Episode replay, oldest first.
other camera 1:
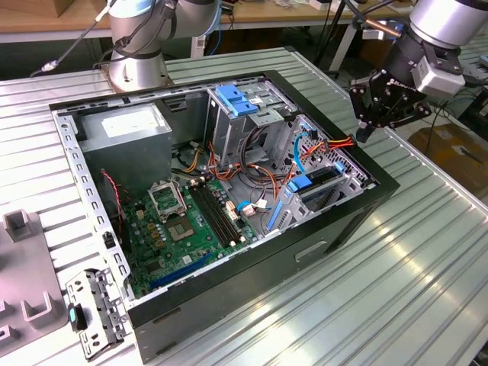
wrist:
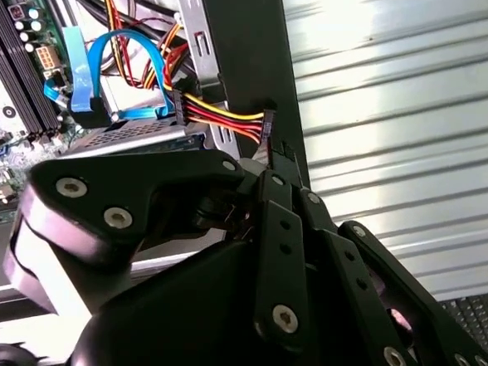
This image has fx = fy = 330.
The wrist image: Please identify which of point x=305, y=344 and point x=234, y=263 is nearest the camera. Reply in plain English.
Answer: It's point x=305, y=344.
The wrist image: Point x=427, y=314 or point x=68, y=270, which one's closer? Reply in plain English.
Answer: Point x=68, y=270, I think.
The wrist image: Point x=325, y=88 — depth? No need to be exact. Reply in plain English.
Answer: Roughly 340 millimetres.
